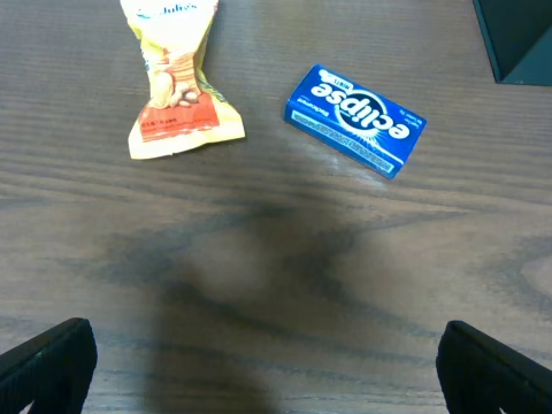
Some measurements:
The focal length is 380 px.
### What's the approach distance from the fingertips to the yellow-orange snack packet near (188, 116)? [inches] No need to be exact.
6 inches

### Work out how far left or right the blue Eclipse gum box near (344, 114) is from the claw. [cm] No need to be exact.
right: 5 centimeters

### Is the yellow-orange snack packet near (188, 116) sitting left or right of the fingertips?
left

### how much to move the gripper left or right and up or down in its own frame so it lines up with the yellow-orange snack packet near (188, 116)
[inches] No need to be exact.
left: 2 inches, then up: 1 inch

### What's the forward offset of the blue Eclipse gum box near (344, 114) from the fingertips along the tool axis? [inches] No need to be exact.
6 inches

